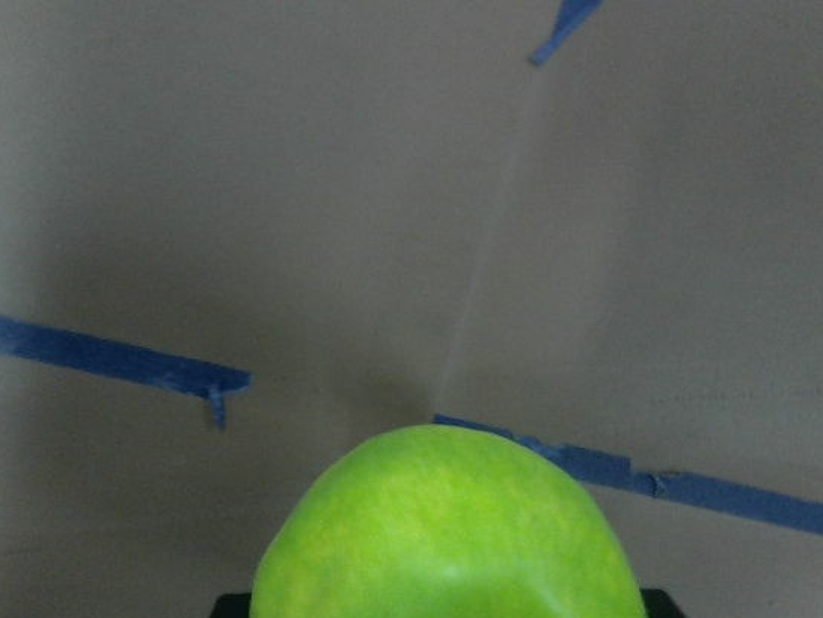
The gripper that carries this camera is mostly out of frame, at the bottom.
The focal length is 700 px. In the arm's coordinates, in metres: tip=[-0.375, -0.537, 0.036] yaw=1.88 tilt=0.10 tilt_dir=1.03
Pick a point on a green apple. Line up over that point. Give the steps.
Green apple: at (445, 572)
Where the gripper would land: (418, 537)
Error right in the picture: about -0.004 m
Error up in the picture: about 0.028 m (measured parallel to the ground, though from here the point appears below the landing spot)
Picture right, in the arm's axes = (cos(yaw), sin(yaw)) = (cos(1.88), sin(1.88)) = (-0.304, 0.953)
Picture up, in the arm's axes = (-sin(yaw), cos(yaw)) = (-0.953, -0.304)
Move = error right * picture right + error up * picture up = -0.004 * (-0.304, 0.953) + 0.028 * (-0.953, -0.304) = (-0.025, -0.012) m
Goal = tip + move = (-0.375, -0.537) + (-0.025, -0.012) = (-0.400, -0.549) m
Length of the move = sqrt((-0.025)^2 + (-0.012)^2) = 0.028 m
Already lined up (within 0.02 m)? 0.028 >= 0.02, so no
